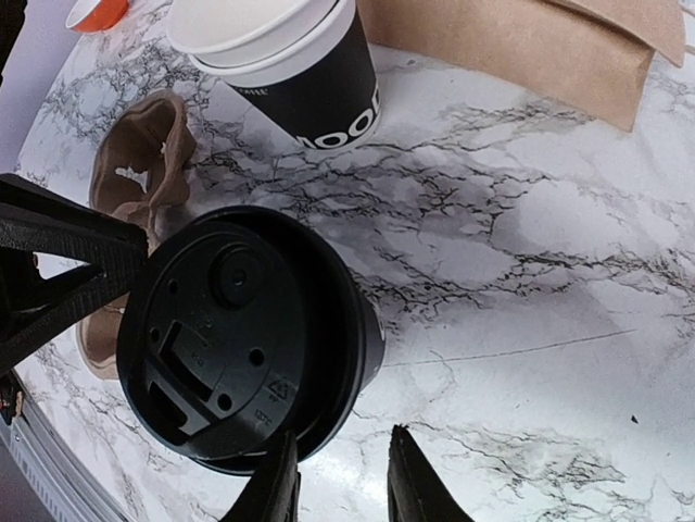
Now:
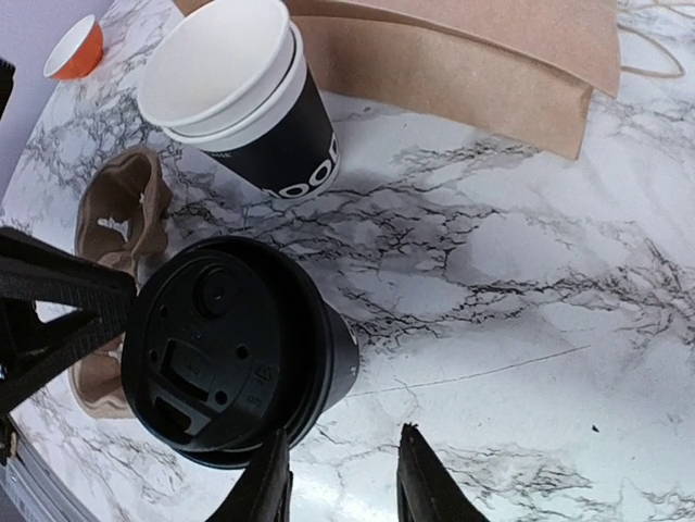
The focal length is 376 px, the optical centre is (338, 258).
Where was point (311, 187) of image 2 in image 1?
[349, 137]
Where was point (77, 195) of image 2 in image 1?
[95, 145]
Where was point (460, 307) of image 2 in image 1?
[505, 276]
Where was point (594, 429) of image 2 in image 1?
[633, 419]
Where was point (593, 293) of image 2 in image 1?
[642, 273]
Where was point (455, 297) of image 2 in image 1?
[500, 265]
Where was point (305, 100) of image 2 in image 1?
[350, 41]
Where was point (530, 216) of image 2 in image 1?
[581, 186]
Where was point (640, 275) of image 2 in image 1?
[689, 260]
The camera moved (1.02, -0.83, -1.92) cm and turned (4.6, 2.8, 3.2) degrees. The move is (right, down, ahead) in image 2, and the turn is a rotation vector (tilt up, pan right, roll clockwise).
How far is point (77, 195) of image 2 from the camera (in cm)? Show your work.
Same point in image 1: (95, 145)
Lens distortion: too large to triangulate
Depth ≈ 35.9 cm
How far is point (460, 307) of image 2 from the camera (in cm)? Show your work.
Same point in image 1: (505, 276)
Lens distortion: too large to triangulate
Depth ≈ 21.3 cm
